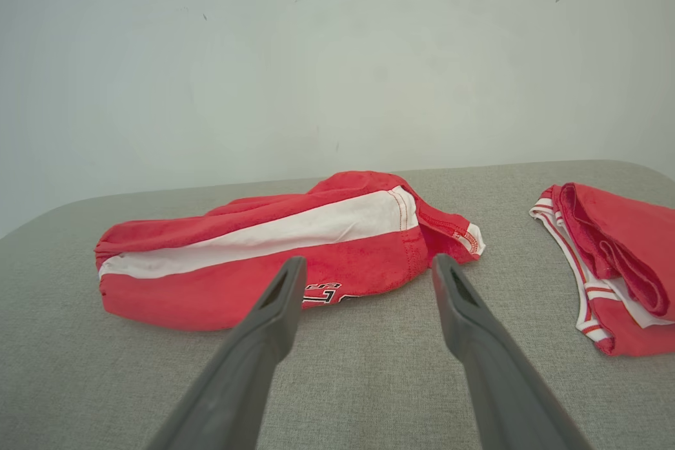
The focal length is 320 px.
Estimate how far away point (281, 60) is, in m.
0.547
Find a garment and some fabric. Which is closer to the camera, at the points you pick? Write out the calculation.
Garment: at (189, 268), depth ≈ 27.5 cm
Fabric: at (83, 373), depth ≈ 24.4 cm
Depths: 24.4 < 27.5
Closer: fabric
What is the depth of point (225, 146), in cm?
64.8
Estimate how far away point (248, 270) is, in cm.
26.3
